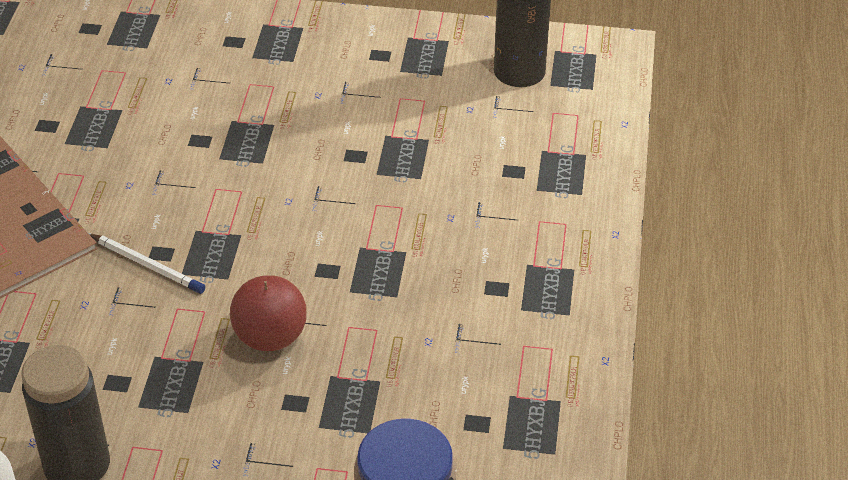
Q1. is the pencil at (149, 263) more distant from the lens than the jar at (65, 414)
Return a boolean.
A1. true

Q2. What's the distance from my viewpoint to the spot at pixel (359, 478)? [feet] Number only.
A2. 4.5

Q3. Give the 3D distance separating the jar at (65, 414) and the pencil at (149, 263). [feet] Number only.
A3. 1.0

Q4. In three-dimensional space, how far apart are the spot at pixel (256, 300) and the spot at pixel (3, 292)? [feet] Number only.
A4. 0.9

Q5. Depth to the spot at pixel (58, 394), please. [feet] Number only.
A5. 4.7

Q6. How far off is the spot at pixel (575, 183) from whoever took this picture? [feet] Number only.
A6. 5.9

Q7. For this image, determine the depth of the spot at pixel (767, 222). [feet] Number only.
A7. 9.3

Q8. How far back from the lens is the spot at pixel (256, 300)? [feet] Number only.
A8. 5.2

